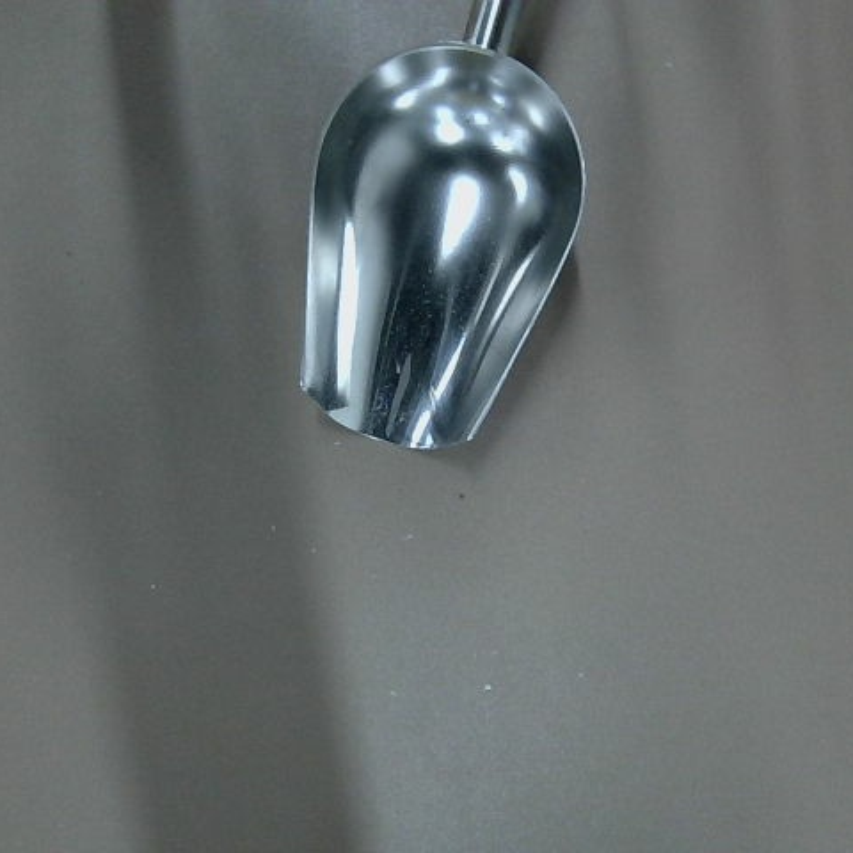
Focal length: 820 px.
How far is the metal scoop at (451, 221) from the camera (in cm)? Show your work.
True span ≈ 9.5 cm
Edges: (312, 201), (572, 240)
Span in the image = √((572 - 312)² + (240 - 201)²) = 263 px
Depth = focal length · true span / span in the image = 820 · 9.5 / 263 = 29.6 cm
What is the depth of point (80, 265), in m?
0.330
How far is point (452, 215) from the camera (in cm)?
30.0
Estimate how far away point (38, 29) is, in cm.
32.7
